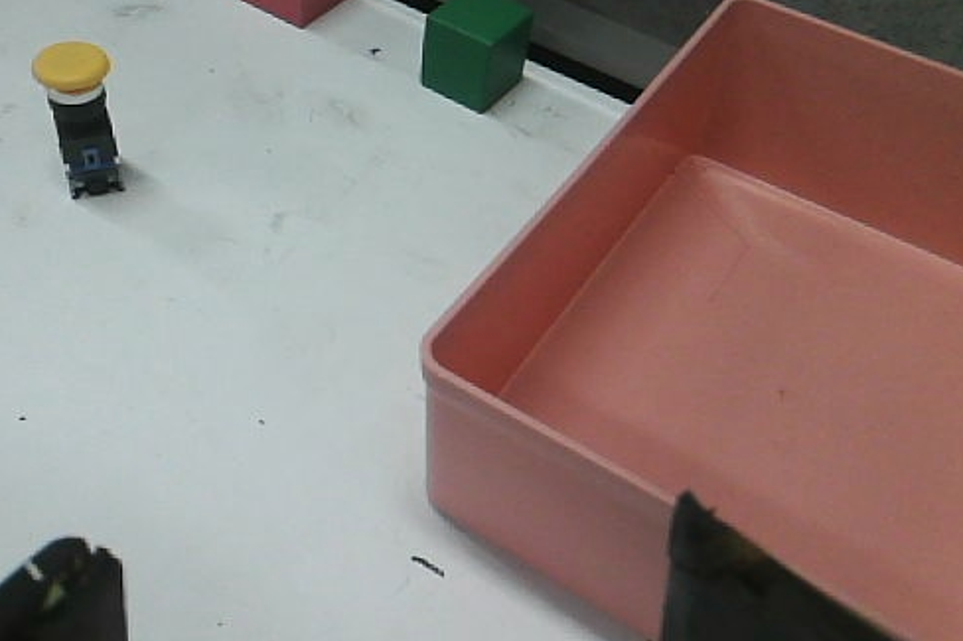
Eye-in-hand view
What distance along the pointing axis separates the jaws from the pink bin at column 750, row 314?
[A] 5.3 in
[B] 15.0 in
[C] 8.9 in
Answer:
B
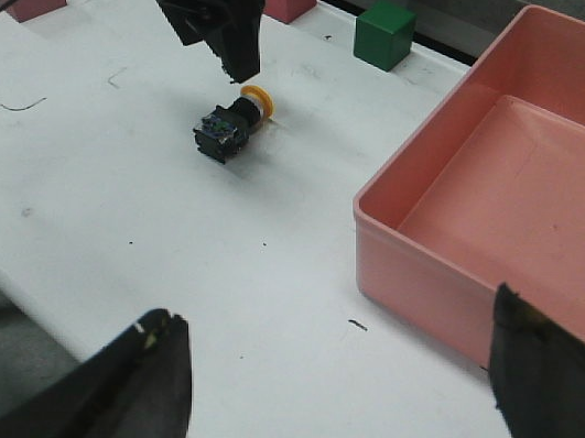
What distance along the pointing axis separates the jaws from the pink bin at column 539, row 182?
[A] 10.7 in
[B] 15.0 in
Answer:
B
